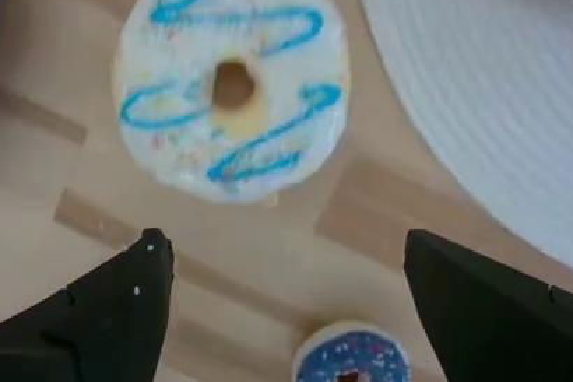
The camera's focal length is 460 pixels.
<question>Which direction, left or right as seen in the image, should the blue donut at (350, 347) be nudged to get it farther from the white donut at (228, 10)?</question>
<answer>right</answer>
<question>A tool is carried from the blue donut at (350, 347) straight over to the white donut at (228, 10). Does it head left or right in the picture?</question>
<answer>left</answer>
